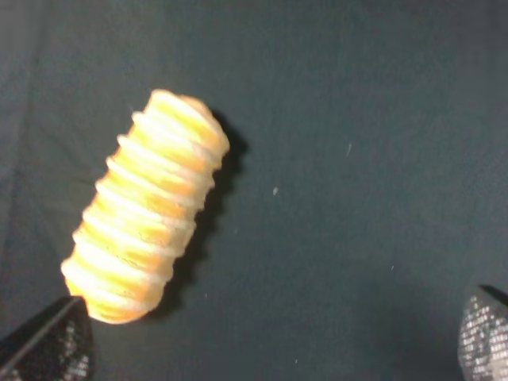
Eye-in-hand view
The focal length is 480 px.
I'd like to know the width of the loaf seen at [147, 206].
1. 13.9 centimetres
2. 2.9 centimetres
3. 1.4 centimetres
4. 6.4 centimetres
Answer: 4. 6.4 centimetres
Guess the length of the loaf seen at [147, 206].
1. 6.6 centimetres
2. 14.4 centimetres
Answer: 2. 14.4 centimetres
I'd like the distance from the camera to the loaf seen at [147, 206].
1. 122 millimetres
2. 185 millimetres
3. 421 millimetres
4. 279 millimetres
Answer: 4. 279 millimetres
